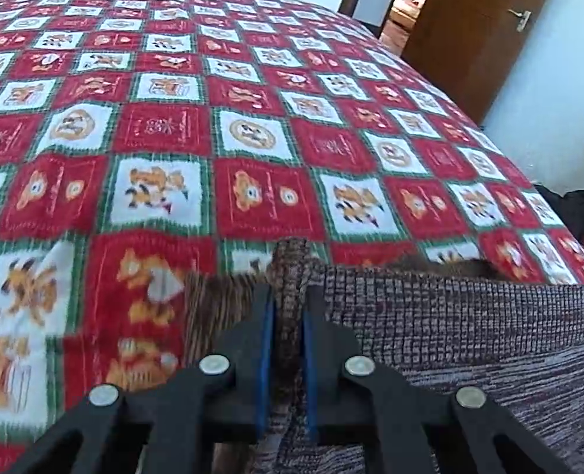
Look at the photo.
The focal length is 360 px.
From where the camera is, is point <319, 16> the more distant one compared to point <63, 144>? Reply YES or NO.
YES
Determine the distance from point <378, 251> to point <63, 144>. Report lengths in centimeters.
29.0 cm
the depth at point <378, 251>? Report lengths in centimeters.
29.2 cm
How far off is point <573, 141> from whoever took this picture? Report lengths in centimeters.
132.4 cm
